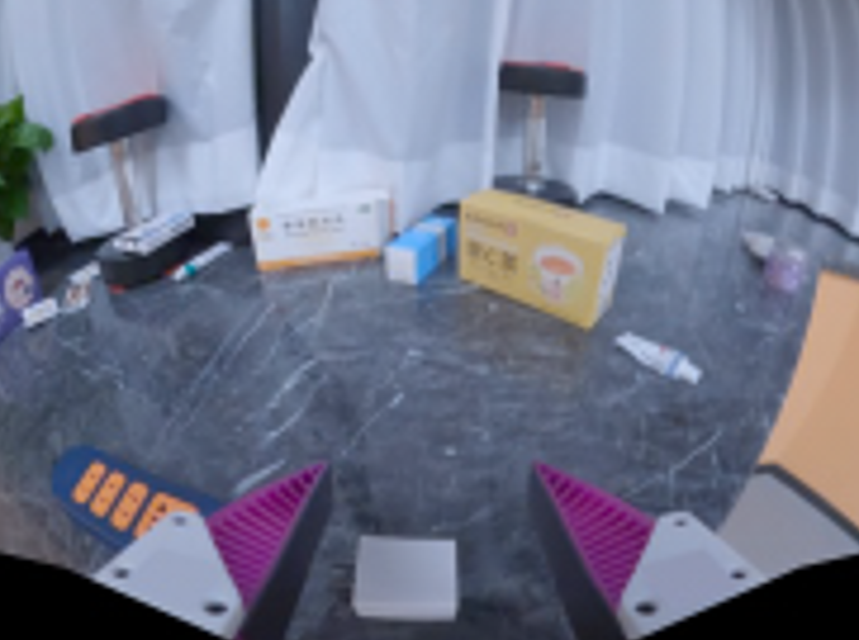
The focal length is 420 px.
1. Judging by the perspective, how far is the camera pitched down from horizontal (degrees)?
34°.
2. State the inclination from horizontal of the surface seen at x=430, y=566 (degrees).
1°.
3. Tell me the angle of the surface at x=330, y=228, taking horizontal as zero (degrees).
83°.
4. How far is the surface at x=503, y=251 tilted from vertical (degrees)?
2°.
